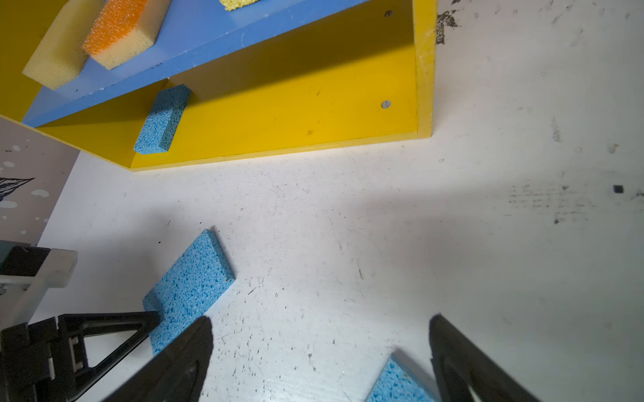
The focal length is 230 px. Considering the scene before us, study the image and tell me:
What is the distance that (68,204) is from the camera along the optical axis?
1.646 ft

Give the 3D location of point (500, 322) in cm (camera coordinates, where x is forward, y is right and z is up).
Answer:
(15.9, 12.6, -8.1)

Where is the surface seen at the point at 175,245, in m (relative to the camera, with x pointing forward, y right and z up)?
(0.318, -0.203, -0.061)

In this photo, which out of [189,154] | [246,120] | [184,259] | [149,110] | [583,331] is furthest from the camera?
[149,110]

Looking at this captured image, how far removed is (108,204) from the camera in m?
0.429

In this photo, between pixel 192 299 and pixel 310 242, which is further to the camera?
pixel 192 299

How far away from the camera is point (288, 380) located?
0.202 metres

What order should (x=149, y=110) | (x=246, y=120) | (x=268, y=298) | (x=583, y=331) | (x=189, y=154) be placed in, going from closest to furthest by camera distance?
1. (x=583, y=331)
2. (x=268, y=298)
3. (x=246, y=120)
4. (x=189, y=154)
5. (x=149, y=110)

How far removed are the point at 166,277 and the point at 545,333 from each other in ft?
1.213

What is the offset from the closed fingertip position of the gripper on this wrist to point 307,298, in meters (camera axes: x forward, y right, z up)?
(0.124, -0.014, -0.039)

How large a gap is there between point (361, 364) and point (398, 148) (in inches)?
7.31

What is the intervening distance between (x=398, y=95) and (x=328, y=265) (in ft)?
0.582

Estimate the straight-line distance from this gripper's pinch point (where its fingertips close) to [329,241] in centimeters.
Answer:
13.4

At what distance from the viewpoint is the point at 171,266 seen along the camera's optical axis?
308 mm

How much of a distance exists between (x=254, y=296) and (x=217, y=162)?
194 mm

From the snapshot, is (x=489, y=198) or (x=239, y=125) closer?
(x=489, y=198)

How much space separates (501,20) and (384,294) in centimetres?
28.0

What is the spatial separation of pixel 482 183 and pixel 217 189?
0.310m

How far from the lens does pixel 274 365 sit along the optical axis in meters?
0.211

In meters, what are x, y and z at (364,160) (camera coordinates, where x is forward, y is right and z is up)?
(0.242, 0.047, 0.038)

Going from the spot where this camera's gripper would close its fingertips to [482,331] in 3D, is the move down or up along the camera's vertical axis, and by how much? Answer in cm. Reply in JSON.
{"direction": "down", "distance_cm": 3.8}

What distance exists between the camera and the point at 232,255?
272 millimetres

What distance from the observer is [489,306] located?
164mm

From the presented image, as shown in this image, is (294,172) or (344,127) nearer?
(344,127)

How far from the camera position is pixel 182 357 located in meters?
0.076

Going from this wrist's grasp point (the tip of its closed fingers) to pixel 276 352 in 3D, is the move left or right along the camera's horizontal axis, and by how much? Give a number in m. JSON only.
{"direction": "left", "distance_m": 0.042}

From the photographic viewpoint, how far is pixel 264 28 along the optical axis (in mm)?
142
